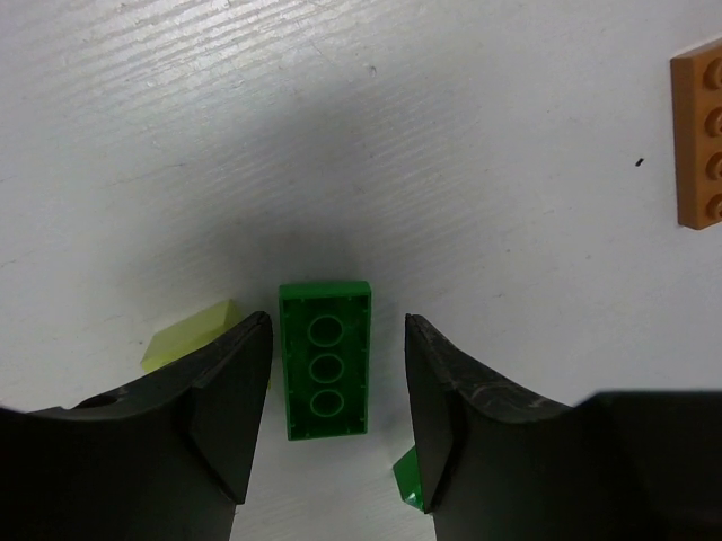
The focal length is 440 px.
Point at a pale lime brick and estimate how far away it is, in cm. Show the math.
Location: (192, 334)
Edges: (142, 358), (240, 309)
Span in pixels = sqrt((240 - 142)**2 + (358 - 309)**2) = 110 px
Actual span ~ 3.5 cm
Distance from the camera = focal length * actual span / span in pixels = 440 * 3.5 / 110 = 14.0 cm
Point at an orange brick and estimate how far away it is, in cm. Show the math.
Location: (700, 141)
Edges: (696, 47), (696, 229)
Span in pixels = 229 - 47 = 182 px
Actual span ~ 6.4 cm
Distance from the camera = focal length * actual span / span in pixels = 440 * 6.4 / 182 = 15.5 cm
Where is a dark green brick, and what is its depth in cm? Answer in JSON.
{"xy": [326, 361], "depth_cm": 16.3}
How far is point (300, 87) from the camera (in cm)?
13.4
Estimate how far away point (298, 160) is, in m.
0.14
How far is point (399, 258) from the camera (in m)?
0.16
